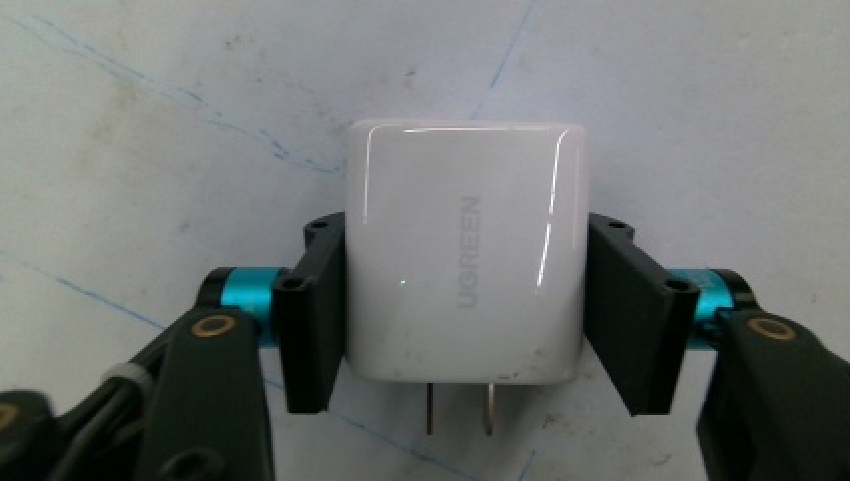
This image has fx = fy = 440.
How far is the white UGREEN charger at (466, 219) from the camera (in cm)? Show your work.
True size ≈ 4.4 cm
Endpoints: (463, 381), (469, 122)
Apparent size = √((469 - 463)² + (381 - 122)²) = 259 px
Depth = focal length × true size / apparent size = 440 × 4.4 / 259 = 7.5 cm
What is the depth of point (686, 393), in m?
0.11
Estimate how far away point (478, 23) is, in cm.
10.5
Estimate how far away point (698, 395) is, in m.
0.11
